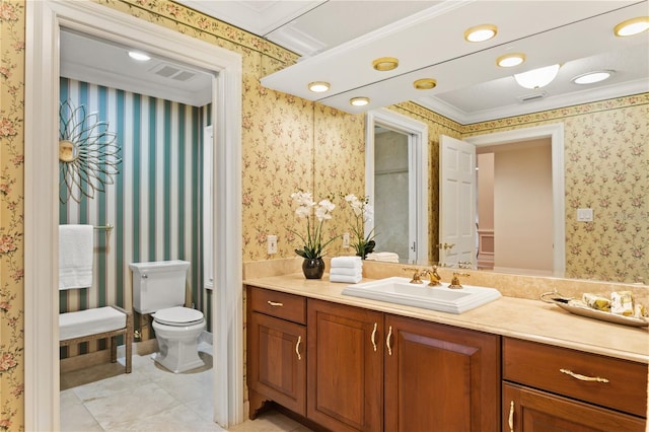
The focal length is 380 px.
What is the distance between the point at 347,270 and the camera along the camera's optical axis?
2.23 metres

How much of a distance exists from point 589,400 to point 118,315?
3091mm

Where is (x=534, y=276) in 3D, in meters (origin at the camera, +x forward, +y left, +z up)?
(1.75, -0.97, -0.28)

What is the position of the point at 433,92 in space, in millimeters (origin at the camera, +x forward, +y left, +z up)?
(2158, -618, 698)

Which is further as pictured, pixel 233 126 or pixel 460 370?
pixel 233 126

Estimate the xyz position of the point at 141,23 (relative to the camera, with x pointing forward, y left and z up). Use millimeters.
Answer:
(1877, 902, 947)

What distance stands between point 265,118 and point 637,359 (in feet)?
6.92

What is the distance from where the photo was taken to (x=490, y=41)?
173 centimetres

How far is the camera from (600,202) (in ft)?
5.22

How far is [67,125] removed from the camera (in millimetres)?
3107

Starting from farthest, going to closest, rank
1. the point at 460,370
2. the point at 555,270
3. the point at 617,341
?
the point at 555,270, the point at 460,370, the point at 617,341

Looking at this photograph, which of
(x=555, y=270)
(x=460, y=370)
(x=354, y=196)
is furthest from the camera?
(x=354, y=196)

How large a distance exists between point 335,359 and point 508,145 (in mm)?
1320

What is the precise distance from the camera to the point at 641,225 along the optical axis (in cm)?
152

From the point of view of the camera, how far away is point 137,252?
11.4 feet

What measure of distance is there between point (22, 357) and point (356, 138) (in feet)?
6.88

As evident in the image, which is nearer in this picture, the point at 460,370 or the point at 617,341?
the point at 617,341

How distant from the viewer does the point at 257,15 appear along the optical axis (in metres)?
2.33

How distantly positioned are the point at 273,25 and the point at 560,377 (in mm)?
2302

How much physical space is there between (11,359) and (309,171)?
1854mm

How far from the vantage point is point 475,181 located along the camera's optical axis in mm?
1922

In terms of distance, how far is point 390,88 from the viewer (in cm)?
227

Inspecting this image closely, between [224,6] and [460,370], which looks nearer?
[460,370]
